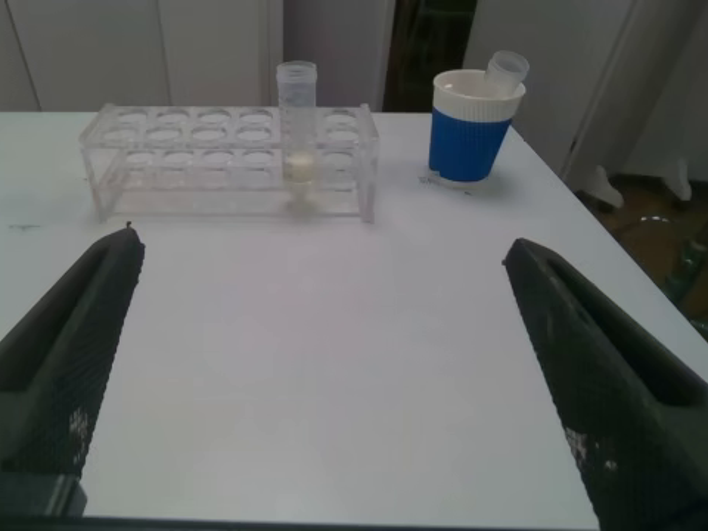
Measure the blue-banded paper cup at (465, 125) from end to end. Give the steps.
Real span ≈ 10.4 cm
Endpoints: (447, 182), (483, 73)
Span in the image = sqrt((483 - 447)^2 + (182 - 73)^2) = 115 px
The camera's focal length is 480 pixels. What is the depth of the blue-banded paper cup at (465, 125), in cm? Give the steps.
Distance from the camera = focal length * real span / span in the image = 480 * 10.4 / 115 = 43.4 cm
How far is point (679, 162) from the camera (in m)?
1.72
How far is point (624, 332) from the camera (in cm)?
8.8
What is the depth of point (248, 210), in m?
0.42
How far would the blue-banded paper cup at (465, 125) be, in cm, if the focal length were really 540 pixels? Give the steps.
Distance from the camera = focal length * real span / span in the image = 540 * 10.4 / 115 = 48.8 cm
